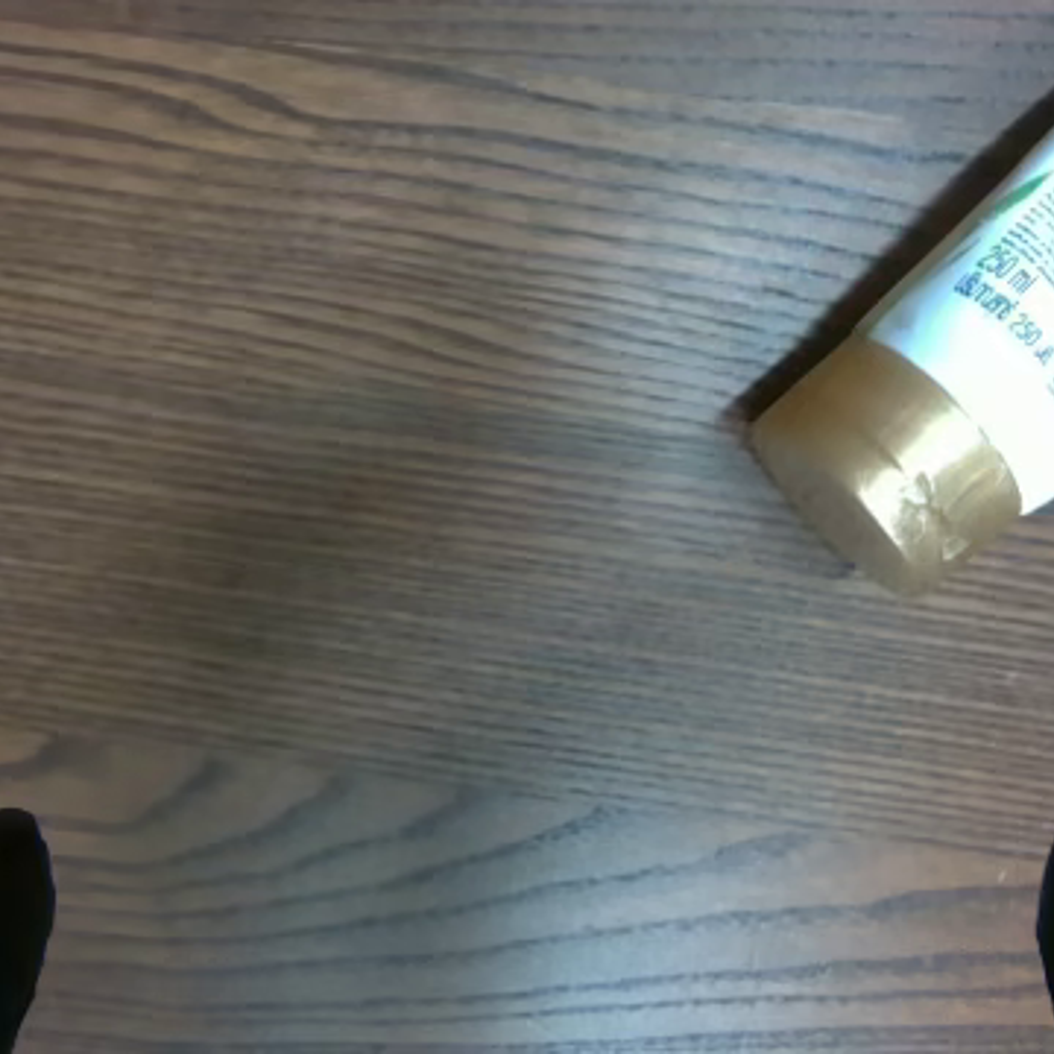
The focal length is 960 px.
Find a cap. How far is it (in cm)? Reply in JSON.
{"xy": [873, 452], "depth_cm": 16.8}
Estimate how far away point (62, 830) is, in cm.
23.7
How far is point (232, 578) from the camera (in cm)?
22.5
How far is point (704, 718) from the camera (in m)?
0.227
